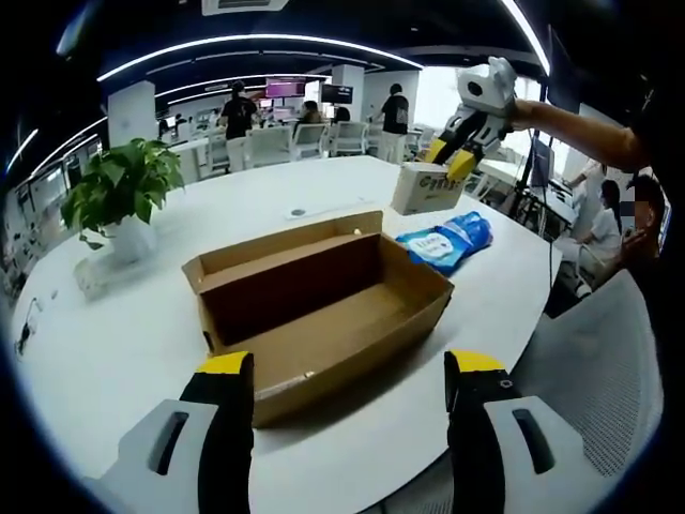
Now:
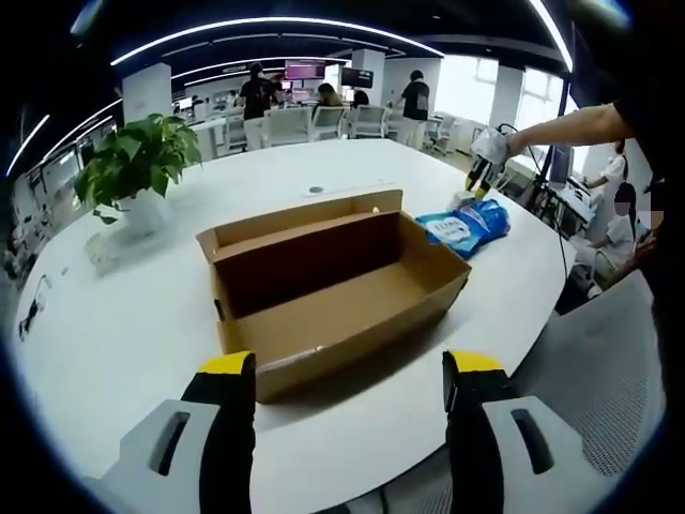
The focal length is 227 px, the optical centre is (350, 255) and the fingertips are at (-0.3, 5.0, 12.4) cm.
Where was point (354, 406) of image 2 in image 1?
[347, 427]
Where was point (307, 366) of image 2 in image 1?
[298, 393]
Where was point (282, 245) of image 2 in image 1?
[267, 273]
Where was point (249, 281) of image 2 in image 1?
[237, 309]
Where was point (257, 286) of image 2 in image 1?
[244, 314]
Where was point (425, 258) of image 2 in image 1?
[408, 278]
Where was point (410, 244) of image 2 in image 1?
[392, 265]
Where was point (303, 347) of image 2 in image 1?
[293, 374]
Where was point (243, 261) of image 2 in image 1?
[229, 291]
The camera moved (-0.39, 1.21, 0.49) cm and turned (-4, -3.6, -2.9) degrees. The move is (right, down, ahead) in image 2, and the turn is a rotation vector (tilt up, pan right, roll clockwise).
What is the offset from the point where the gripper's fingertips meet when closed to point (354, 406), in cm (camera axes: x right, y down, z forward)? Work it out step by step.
Match in image 1: (347, 427)
Lens distortion: too large to triangulate
Estimated depth ≈ 20.9 cm
Right of the camera ≈ 0.4 cm
Down from the camera ≈ 16.5 cm
From the fingertips = (right, down, depth) − fingertips = (0.4, 16.5, 20.9) − (-0.3, 5.0, 12.4) = (0.7, 11.5, 8.5) cm
Between the fingers? no
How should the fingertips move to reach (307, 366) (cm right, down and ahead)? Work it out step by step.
Match in image 1: (298, 393)
Lens distortion: too large to triangulate
Estimated depth ≈ 18.3 cm
Right of the camera ≈ -3.9 cm
Down from the camera ≈ 9.9 cm
From the fingertips = (right, down, depth) − fingertips = (-3.9, 9.9, 18.3) − (-0.3, 5.0, 12.4) = (-3.6, 4.9, 5.9) cm
Between the fingers? no
